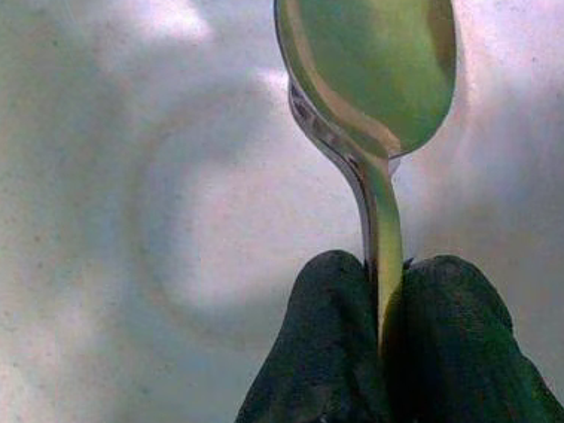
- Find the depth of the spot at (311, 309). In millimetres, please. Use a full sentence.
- From the viewpoint of this photo, the spot at (311, 309) is 77 mm away.
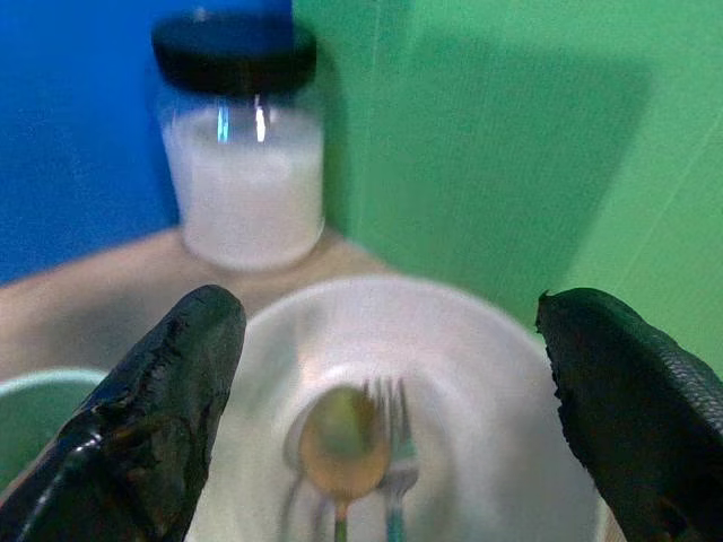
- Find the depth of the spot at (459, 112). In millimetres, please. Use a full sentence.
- From the viewpoint of this photo, the spot at (459, 112) is 231 mm away.
